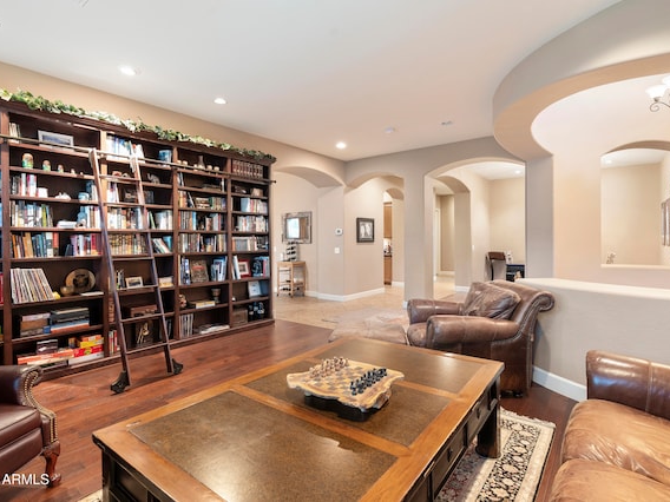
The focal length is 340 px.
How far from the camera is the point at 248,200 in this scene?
16.7 feet

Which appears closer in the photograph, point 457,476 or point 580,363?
point 457,476

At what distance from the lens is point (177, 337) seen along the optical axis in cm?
425

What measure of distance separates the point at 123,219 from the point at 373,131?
11.4ft

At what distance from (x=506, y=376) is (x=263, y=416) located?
2121 mm

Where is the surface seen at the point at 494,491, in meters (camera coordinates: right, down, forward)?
(0.81, 1.22, 1.71)

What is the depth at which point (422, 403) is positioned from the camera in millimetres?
1490

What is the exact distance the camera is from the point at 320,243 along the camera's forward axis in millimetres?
7632

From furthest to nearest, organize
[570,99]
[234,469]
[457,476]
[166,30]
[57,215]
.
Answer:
[570,99] > [57,215] > [166,30] > [457,476] > [234,469]

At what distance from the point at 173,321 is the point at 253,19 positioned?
3.39 m

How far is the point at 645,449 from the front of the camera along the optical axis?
129cm

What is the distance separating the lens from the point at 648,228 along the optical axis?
7524 millimetres

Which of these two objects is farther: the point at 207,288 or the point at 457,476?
the point at 207,288

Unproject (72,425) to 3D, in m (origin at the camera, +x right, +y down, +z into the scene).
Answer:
(-1.85, 1.24, 2.46)

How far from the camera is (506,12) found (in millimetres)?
2383

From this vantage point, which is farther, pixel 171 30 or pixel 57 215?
pixel 57 215

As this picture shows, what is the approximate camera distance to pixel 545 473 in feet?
6.04

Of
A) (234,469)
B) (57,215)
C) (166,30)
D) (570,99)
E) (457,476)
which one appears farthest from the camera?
(570,99)

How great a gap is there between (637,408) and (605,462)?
561mm

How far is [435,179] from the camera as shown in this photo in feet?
23.6

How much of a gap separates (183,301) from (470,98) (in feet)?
14.0

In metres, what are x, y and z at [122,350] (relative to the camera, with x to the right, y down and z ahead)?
(-1.90, 0.89, 3.10)

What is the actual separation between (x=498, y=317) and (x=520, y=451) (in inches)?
42.6
